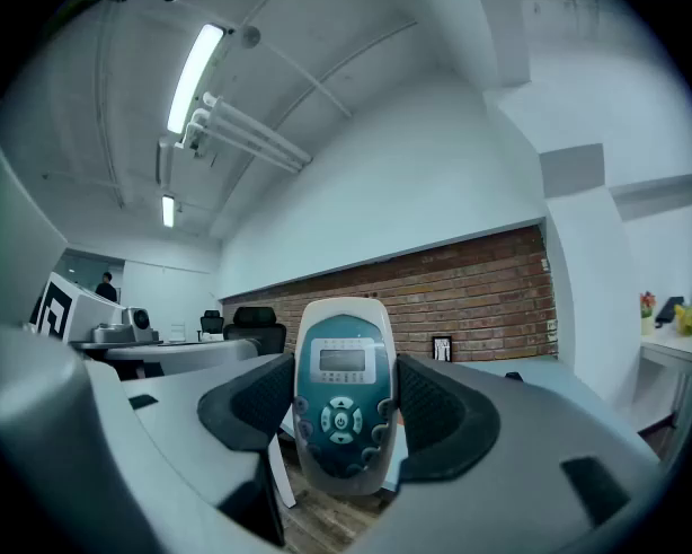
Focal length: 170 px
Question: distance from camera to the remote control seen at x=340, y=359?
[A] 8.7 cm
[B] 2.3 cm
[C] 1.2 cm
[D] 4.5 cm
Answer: [A] 8.7 cm

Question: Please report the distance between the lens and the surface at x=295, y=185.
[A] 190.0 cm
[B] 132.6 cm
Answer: [A] 190.0 cm

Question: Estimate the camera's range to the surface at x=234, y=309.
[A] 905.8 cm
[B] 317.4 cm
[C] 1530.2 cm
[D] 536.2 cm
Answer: [B] 317.4 cm

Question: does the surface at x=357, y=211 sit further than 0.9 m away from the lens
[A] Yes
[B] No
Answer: [A] Yes

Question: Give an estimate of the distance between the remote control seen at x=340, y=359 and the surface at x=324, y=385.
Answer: 1.7 cm

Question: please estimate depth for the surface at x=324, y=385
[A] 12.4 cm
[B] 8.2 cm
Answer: [B] 8.2 cm

